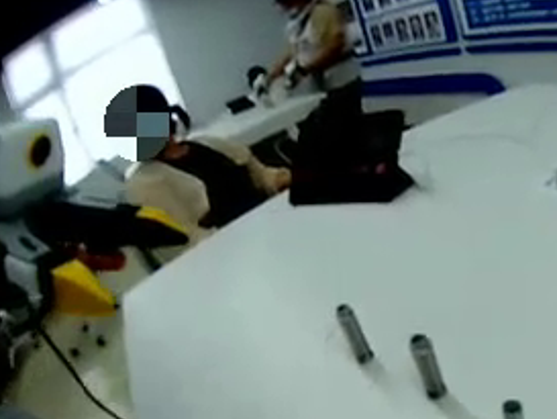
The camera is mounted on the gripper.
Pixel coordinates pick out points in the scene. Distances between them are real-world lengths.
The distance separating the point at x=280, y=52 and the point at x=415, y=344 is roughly 4.9 metres.
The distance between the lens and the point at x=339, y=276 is 0.5 metres.
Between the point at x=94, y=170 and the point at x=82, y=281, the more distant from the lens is the point at x=94, y=170.
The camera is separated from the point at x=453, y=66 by 2.8 metres.
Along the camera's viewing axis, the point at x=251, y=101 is 3.4 metres out.
